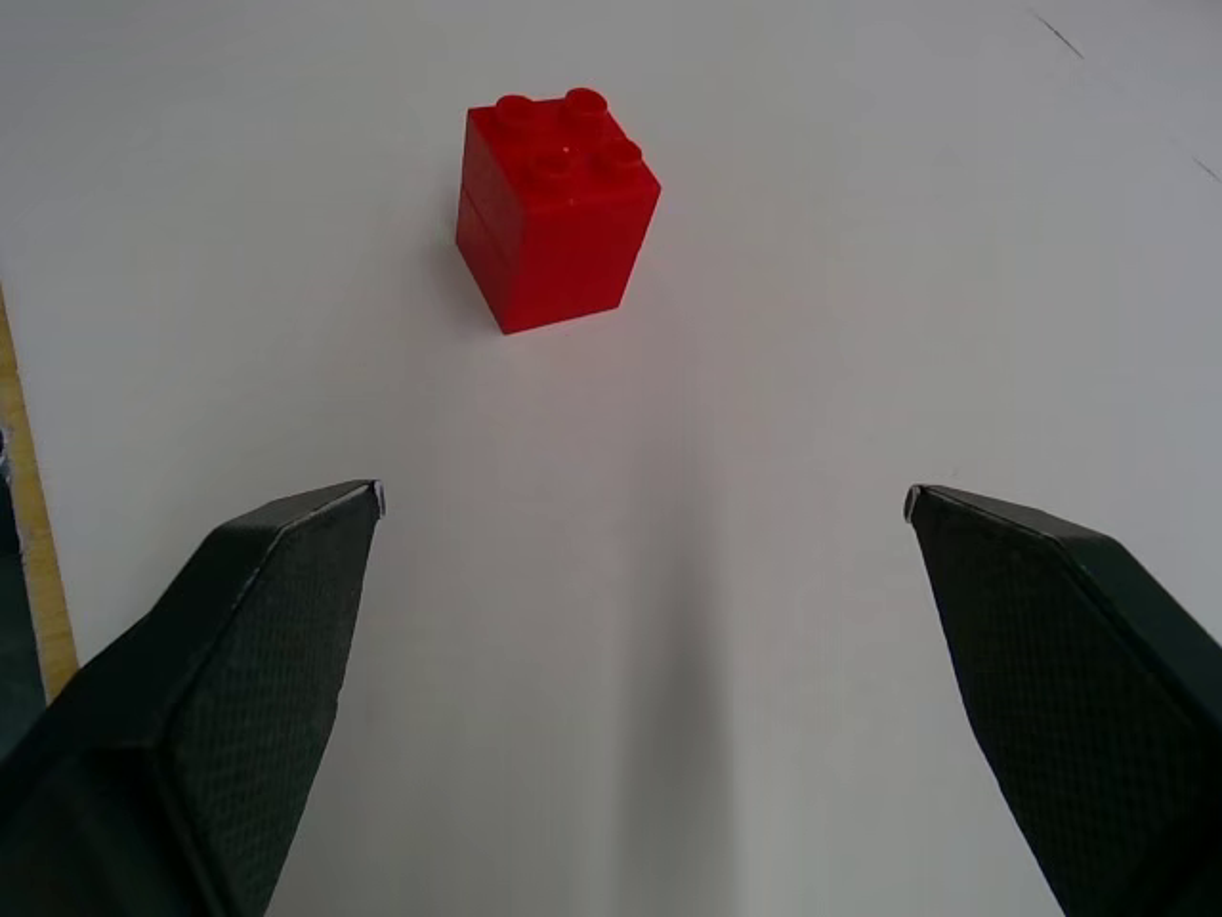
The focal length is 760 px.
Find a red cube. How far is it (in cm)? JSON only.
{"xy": [556, 209], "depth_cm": 15.1}
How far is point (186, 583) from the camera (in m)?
0.07
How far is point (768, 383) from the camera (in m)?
0.19
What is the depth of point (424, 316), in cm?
17.7
